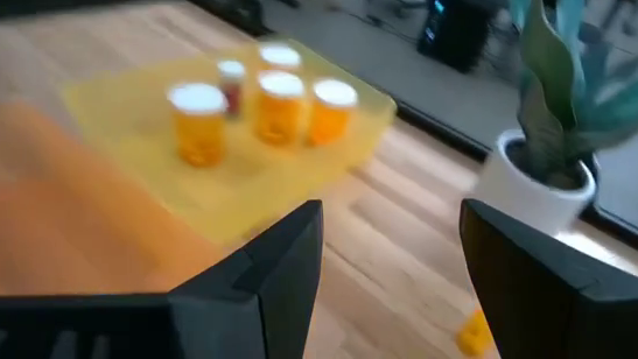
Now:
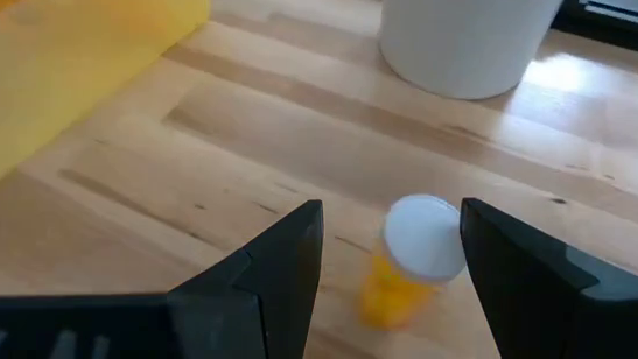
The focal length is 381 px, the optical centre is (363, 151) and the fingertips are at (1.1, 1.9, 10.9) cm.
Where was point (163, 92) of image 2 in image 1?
[348, 192]
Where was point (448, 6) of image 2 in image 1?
[520, 194]
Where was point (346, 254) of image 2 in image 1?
[450, 313]
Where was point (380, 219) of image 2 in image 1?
[471, 302]
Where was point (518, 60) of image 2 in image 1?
[553, 230]
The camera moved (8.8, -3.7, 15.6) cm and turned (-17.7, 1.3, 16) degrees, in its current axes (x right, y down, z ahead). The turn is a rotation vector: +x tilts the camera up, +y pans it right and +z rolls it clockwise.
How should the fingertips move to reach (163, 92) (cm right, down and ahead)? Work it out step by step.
Match in image 1: (348, 192)
Lens distortion: small
Without the rotation = (348, 192) rotated by (17.7, -1.3, -16) degrees = (335, 78)
Shift in x = 335 - 163 = 172 px
Pixels from centre = 335 - 363 = -28 px
Depth = (focal length · move right - pixels from centre · move ahead) / shift = (381 · 8.8 - (-28) · 15.6) / 172 = (3352.8 - (-436.8)) / 172 = 3789.6 / 172 = 22.0 cm
Right of the camera ≈ -11.7 cm
Down from the camera ≈ -3.4 cm
Offset = (right, down, depth) - fingertips = (-11.7, -3.4, 22.0) - (1.1, 1.9, 10.9) = (-12.8, -5.3, 11.1) cm
Would the fingertips close on that exact spot? no
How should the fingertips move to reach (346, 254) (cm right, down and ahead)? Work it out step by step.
Match in image 1: (450, 313)
Lens distortion: small
Without the rotation = (450, 313) rotated by (17.7, -1.3, -16) degrees = (458, 161)
Shift in x = 458 - 346 = 112 px
Pixels from centre = 458 - 363 = 95 px
Depth = (focal length · move right - pixels from centre · move ahead) / shift = (381 · 8.8 - 95 · 15.6) / 112 = (3352.8 - 1482) / 112 = 1870.8 / 112 = 16.7 cm
Right of the camera = (x - centre x) · depth / focal length = (346 - 363) · 16.7 / 381 = -0.7 cm
Down from the camera = (y - centre y) · depth / focal length = (254 - 151) · 16.7 / 381 = 4.5 cm
Offset = (right, down, depth) - fingertips = (-0.7, 4.5, 16.7) - (1.1, 1.9, 10.9) = (-1.8, 2.6, 5.8) cm
Would the fingertips close on that exact spot? no
